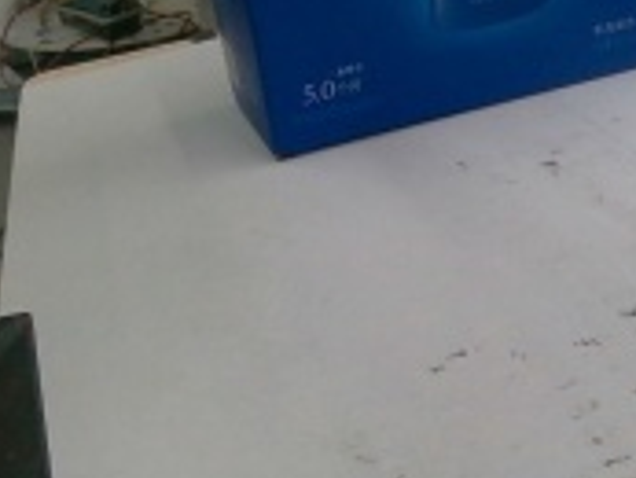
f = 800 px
**Question:** Please compute the straight-line distance between the surface at (343, 185) and the surface at (266, 119). No need to be exact. Don't use digits.
**Answer:** Six centimetres.

**Question:** Which has the larger distance to the camera, the surface at (376, 233) or the surface at (369, 395)?
**Answer:** The surface at (376, 233).

**Question:** Could you estimate how far the surface at (343, 185) is from the camera? No need to be exact. Don't use digits.
**Answer:** Thirty-nine centimetres.

